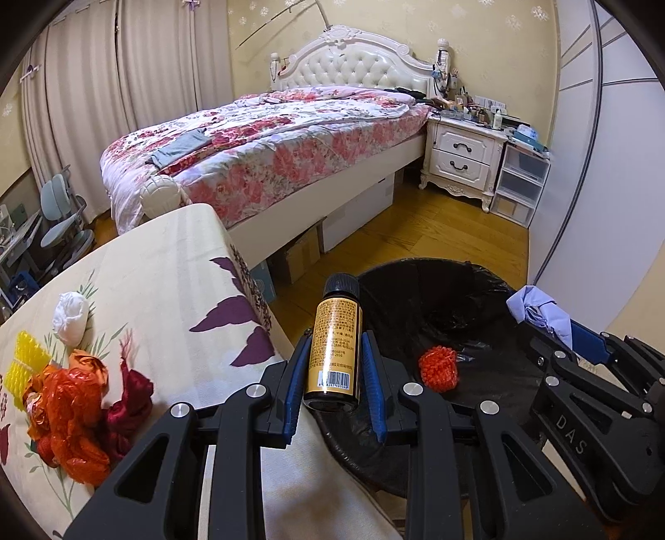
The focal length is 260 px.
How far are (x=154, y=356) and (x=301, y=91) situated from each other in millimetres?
1868

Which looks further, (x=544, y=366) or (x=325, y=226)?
(x=325, y=226)

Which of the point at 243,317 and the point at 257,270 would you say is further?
the point at 257,270

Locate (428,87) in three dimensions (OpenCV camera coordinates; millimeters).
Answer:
(724, -1474, 1452)

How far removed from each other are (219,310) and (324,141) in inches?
30.91

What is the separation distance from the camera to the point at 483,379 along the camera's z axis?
0.898 ft

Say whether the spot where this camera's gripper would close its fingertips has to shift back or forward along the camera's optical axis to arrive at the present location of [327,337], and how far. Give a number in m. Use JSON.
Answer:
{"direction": "back", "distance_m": 0.022}

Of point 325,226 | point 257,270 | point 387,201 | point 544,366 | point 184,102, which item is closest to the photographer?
point 544,366

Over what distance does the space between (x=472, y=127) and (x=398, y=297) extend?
1512 mm

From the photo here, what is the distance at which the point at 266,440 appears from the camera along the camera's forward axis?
6.3cm

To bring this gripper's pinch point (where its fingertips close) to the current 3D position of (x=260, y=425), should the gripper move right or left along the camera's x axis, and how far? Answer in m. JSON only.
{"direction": "left", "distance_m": 0.022}

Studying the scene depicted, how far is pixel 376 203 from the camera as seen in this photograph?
136.5 cm

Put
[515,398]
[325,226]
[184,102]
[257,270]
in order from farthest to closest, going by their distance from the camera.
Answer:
[184,102], [325,226], [257,270], [515,398]

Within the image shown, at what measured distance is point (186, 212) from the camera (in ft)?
0.967

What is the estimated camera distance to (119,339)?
5.88 inches

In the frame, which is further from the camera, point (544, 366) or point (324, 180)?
point (324, 180)

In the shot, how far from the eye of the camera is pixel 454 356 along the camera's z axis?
0.939 feet

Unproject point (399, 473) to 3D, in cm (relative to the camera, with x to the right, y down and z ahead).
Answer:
(5.5, 16.6, 16.6)

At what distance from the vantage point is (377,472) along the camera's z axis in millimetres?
155

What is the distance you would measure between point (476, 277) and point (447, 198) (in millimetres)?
1560

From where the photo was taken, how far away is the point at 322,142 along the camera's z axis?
2.552 feet

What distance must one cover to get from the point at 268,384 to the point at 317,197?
883mm

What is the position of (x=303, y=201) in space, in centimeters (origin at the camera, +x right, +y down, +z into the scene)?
(-10.6, -26.8, 84.8)

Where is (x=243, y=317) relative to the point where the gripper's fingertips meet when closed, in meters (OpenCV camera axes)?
(-0.065, -0.007, 0.045)

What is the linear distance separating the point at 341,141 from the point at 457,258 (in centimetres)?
78.0

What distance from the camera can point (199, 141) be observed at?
0.538m

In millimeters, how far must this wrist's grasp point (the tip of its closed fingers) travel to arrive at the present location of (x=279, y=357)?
54
